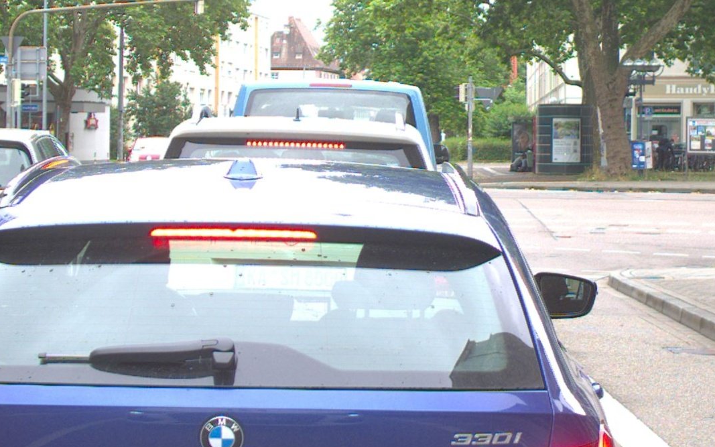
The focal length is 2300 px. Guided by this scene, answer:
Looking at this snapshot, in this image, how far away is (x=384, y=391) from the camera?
440 cm

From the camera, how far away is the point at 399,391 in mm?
4476

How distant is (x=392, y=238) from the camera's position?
470cm

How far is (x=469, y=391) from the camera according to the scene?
449cm
